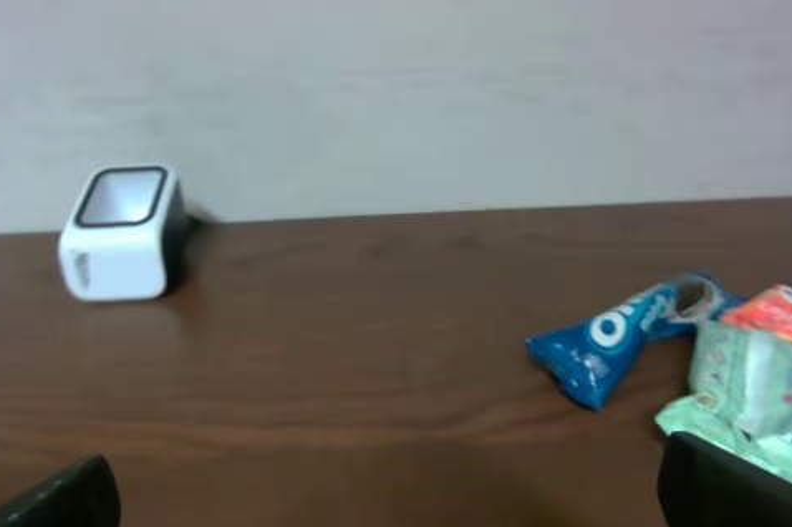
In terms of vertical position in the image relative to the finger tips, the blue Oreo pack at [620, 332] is further up.
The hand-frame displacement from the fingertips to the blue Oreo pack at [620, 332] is 15.9 cm to the right, 9.6 cm down and 23.8 cm forward.
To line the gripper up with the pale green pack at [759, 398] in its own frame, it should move 21.1 cm to the right and 10.2 cm down.
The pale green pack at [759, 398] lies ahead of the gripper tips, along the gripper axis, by 17.3 cm.
